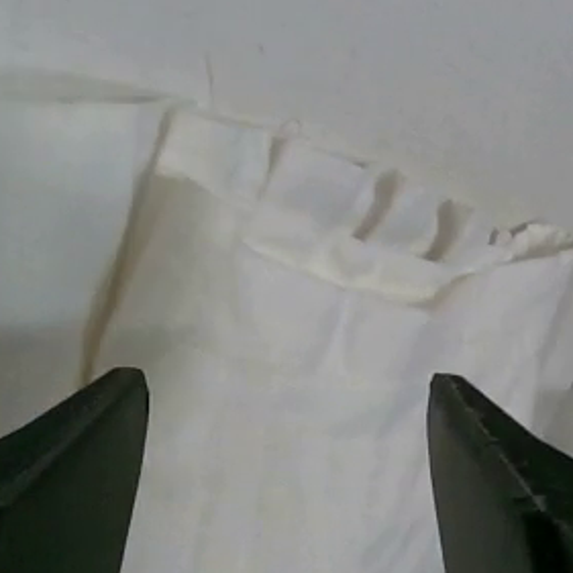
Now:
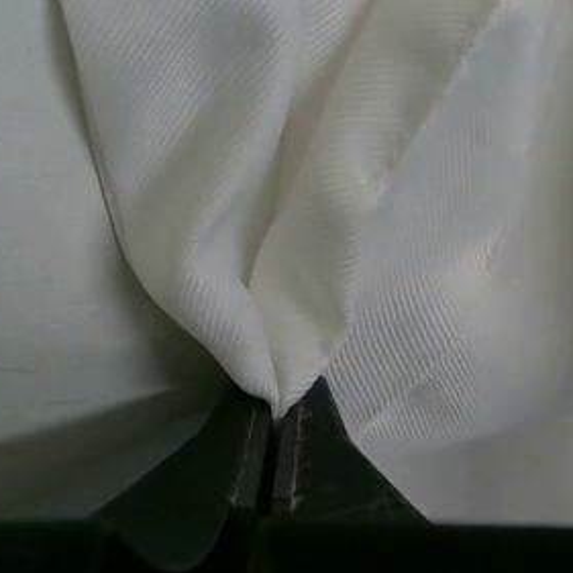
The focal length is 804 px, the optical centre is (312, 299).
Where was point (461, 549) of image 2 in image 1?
on the gripper
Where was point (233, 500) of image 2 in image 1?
on the gripper
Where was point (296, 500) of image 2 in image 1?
on the gripper
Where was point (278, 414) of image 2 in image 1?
on the gripper
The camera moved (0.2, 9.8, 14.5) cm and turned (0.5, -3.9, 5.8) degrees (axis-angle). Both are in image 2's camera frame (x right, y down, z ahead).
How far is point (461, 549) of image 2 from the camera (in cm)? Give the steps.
Match in image 1: it moves with the camera, so can't triangulate
Depth ≈ 3.3 cm
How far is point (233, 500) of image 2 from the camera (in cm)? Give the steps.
Match in image 1: it moves with the camera, so can't triangulate
Depth ≈ 8.7 cm
